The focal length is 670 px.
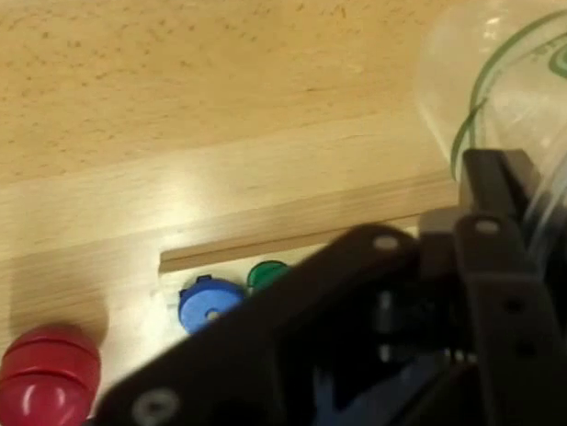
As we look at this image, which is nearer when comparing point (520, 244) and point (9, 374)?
point (520, 244)

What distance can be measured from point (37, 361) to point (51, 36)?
16.7cm

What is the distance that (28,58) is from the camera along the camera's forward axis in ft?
1.086

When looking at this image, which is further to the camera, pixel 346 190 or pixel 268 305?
pixel 346 190

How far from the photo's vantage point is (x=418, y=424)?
80 mm

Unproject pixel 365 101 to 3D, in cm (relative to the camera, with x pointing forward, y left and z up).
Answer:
(35.4, -4.4, 5.9)

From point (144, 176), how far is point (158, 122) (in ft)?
0.103

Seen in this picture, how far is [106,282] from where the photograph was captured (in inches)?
15.65

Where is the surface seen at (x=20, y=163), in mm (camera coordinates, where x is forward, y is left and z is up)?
(357, 129, 25)

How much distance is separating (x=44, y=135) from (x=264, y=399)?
29.5 centimetres

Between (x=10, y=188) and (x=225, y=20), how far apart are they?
5.49 inches

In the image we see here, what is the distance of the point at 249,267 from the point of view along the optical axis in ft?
1.273

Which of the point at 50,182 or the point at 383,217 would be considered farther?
the point at 383,217

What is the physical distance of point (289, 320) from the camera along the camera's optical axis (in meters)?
0.101

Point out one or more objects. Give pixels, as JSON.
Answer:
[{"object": "blue block", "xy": [210, 304]}]

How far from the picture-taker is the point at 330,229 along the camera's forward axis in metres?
0.392

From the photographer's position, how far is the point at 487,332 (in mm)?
87

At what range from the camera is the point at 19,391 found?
1.212ft
